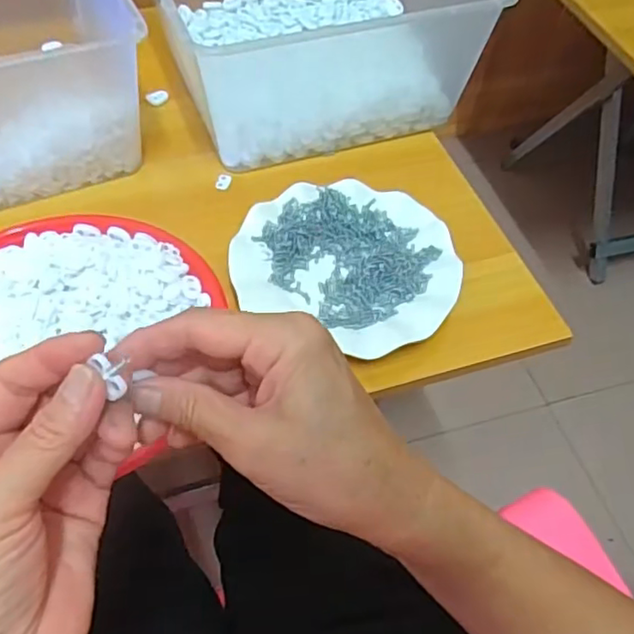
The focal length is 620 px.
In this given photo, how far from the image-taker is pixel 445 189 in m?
0.587

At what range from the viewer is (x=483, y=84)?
4.252 feet

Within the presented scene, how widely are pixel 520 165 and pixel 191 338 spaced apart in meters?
1.128

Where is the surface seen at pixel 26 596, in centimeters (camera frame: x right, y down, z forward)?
(-9.8, 9.4, 20.9)

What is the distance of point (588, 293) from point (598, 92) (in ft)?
1.140

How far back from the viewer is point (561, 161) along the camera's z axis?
1140 mm

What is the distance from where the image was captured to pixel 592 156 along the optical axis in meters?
1.072

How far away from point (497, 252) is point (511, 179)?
31.84 inches

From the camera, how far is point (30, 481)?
213 millimetres

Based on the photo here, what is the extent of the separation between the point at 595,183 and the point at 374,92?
2.076 feet

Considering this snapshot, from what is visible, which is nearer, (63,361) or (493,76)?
(63,361)

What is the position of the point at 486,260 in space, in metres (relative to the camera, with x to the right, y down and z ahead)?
(0.143, -0.047, 0.526)

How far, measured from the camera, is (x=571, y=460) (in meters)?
0.947

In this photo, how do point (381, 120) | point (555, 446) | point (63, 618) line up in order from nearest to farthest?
point (63, 618)
point (381, 120)
point (555, 446)

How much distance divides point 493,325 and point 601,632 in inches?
10.17

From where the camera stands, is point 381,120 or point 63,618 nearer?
point 63,618

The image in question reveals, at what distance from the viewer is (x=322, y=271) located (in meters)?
0.513

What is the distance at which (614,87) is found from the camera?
993 mm

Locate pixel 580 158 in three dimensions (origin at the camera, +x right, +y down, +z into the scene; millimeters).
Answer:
(465, -281, 1098)

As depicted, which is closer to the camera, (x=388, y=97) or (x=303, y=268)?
(x=303, y=268)

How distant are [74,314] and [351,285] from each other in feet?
0.694

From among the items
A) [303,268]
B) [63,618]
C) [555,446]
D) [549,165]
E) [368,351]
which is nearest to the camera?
[63,618]

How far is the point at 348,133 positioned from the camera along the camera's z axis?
59.4 cm
